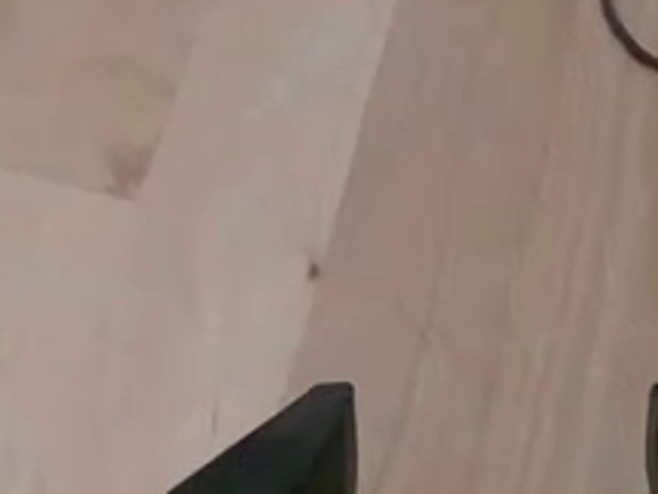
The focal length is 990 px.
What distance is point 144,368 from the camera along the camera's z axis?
8.91 inches

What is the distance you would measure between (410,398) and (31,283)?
3.59 inches

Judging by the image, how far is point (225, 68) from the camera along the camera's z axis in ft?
0.83

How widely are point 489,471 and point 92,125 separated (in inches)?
4.97

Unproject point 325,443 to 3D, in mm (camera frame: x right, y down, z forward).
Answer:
(0, 18, 88)

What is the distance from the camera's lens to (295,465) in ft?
0.27

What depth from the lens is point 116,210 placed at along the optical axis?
0.784 ft

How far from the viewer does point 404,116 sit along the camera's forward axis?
249mm

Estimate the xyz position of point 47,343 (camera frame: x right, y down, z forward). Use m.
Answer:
(-0.063, 0.022, 0.228)

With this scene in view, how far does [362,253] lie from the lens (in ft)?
0.78

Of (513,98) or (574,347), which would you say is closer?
(574,347)

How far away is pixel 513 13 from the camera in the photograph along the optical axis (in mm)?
260

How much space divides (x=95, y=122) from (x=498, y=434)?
0.403 ft

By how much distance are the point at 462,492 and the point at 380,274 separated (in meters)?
0.05

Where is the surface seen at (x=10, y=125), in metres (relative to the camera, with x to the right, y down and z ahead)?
(-0.076, -0.029, 0.246)

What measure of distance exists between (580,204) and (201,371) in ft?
0.33

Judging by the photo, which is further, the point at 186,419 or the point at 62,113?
the point at 62,113

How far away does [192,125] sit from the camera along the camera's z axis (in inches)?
9.72

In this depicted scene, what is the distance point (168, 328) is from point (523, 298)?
0.08m

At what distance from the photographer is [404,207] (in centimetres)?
24.1
